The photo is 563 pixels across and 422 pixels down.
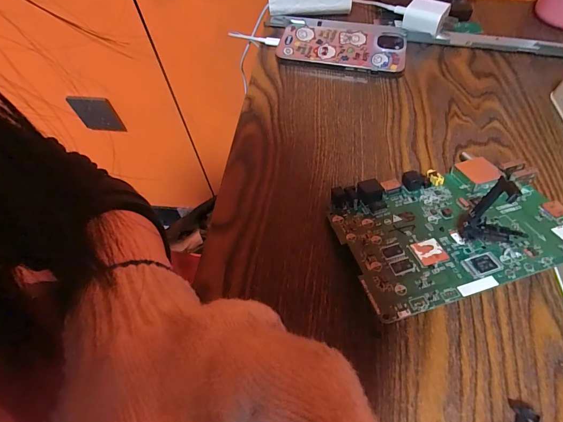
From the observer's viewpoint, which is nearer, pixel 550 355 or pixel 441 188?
pixel 550 355

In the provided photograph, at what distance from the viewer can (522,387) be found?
189mm

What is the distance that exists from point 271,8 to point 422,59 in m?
0.193

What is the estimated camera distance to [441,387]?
0.193 metres

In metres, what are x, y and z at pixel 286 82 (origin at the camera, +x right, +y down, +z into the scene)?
(0.007, -0.141, 0.349)

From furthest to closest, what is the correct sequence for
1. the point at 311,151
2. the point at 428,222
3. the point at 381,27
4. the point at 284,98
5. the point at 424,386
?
the point at 381,27 > the point at 284,98 > the point at 311,151 > the point at 428,222 > the point at 424,386

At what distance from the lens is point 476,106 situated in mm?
305

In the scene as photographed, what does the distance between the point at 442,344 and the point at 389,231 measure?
0.080 meters

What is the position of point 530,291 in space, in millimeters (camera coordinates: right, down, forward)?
(175, 56, 216)

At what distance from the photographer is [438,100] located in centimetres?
31.5

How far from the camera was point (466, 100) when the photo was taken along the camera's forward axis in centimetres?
30.9

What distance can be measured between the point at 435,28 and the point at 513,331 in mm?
316

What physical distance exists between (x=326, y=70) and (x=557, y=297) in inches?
11.32

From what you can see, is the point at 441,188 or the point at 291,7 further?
the point at 291,7

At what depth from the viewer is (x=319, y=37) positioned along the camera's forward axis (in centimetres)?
35.9

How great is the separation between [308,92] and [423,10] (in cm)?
16.4

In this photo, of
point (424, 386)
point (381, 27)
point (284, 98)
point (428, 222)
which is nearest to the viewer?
point (424, 386)

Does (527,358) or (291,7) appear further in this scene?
(291,7)

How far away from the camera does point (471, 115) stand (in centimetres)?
30.0

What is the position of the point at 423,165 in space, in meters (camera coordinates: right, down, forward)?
(0.127, -0.041, 0.276)

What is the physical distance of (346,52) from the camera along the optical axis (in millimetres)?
343

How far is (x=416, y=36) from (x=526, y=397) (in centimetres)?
35.4

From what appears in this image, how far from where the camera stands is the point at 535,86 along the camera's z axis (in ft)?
1.040
